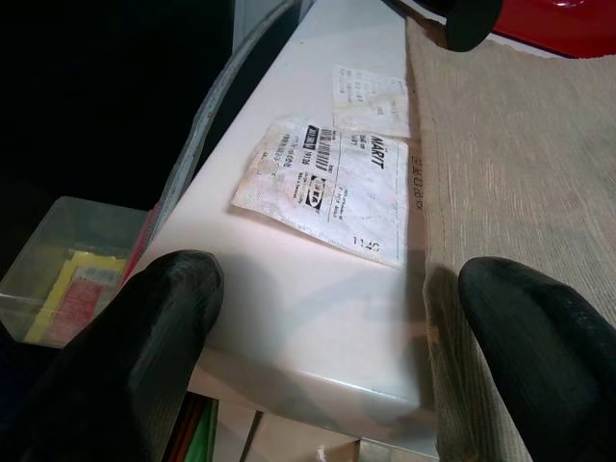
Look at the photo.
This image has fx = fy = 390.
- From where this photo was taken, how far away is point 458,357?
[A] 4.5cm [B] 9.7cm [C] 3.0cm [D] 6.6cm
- B
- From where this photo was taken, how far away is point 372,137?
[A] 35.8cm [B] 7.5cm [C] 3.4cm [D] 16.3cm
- D
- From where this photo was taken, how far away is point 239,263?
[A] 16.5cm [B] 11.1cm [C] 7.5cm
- B
